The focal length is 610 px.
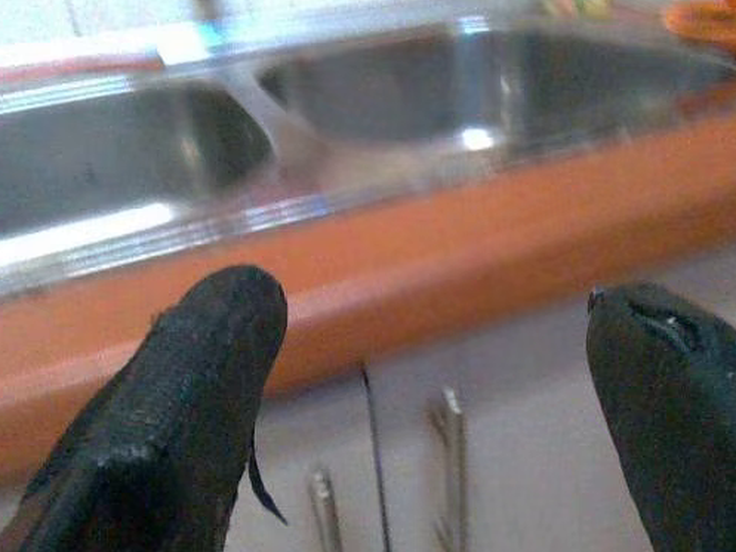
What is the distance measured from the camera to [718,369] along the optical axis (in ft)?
0.22

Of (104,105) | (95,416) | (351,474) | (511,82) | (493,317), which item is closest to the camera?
(95,416)

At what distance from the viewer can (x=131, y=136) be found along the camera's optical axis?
60.3cm

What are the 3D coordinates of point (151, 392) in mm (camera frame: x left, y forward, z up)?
(23, 66, -13)

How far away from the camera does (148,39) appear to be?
2.134 ft

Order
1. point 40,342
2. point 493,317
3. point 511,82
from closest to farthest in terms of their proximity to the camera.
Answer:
point 40,342
point 493,317
point 511,82

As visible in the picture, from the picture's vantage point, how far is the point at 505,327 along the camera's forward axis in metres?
0.27

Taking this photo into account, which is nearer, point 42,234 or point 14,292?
point 14,292

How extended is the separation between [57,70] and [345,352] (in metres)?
0.56

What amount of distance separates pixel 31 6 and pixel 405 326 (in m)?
0.60

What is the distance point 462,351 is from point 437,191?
0.249 ft

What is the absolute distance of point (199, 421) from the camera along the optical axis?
0.07 m

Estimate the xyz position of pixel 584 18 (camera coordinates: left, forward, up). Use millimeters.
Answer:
(-256, 688, 305)

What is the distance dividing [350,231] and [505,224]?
6.6 cm

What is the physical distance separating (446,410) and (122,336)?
14.5cm

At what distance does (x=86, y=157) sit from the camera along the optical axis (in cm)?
60.0

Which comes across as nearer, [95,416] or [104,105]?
[95,416]

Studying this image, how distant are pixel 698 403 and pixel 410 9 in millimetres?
747

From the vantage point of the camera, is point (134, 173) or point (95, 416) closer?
point (95, 416)

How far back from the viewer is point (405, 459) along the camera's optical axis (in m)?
0.29

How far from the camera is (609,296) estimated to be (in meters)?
0.09

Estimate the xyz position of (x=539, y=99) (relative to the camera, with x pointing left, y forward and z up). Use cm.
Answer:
(-20.1, 68.6, 20.6)

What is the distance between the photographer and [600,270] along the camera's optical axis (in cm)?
25.1
